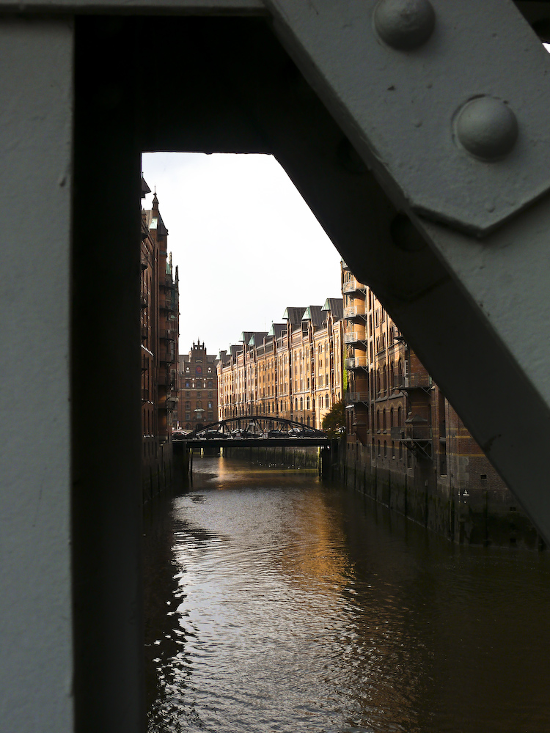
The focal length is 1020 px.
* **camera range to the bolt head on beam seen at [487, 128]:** 56.2 cm.
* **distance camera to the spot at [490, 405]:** 57.7 cm.
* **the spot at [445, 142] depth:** 56.3 cm.
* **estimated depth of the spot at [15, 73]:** 56.4 cm.
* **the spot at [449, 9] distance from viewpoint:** 56.4 cm.
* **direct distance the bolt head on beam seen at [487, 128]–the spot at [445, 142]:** 2.4 cm.
